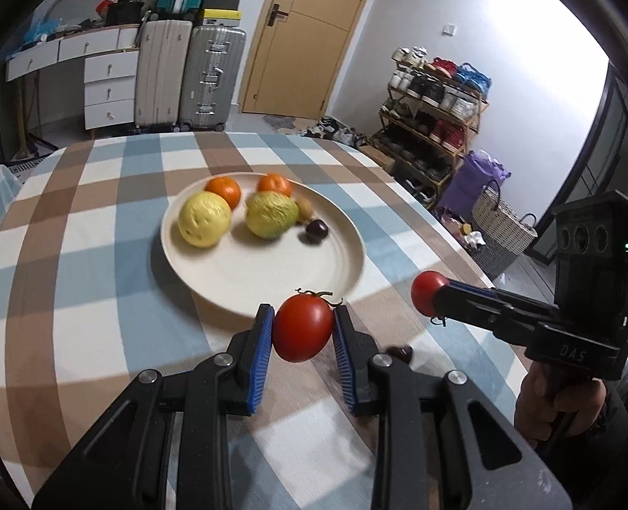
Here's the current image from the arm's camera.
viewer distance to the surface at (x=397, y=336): 22.4 cm
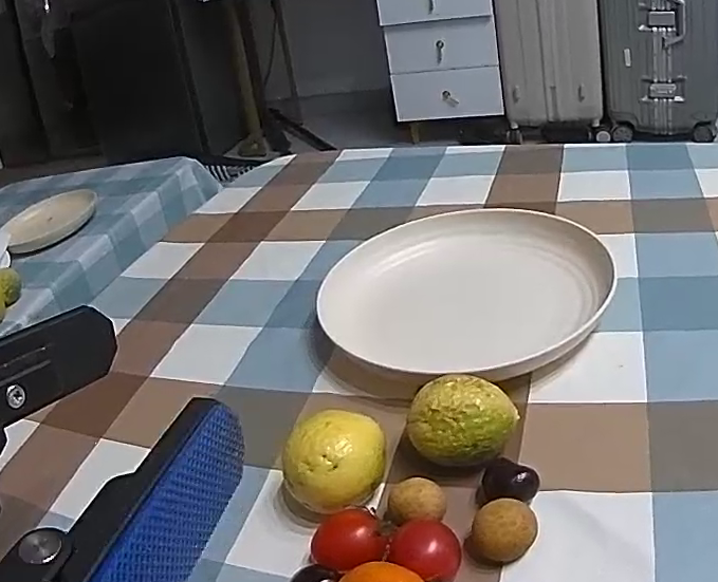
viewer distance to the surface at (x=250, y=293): 51.7 cm
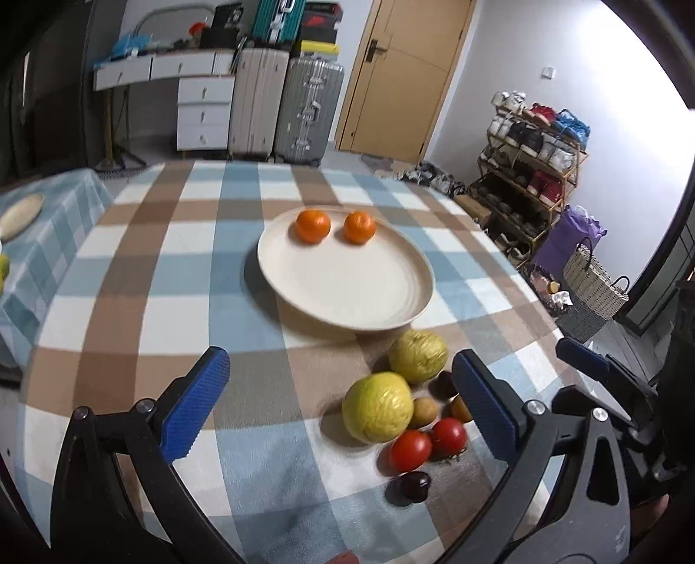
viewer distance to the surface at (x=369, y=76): 177.7 cm
